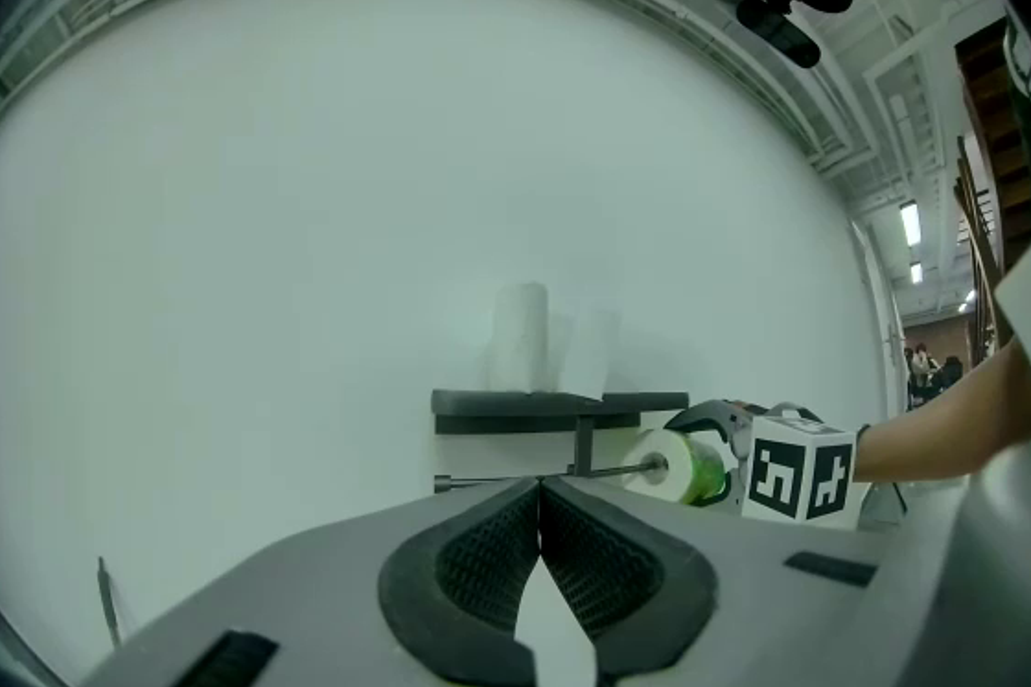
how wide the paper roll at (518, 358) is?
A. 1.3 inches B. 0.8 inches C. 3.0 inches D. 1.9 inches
D
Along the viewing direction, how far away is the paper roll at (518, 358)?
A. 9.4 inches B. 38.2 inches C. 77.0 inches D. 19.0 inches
A
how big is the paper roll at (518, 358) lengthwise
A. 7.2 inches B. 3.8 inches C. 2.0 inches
B
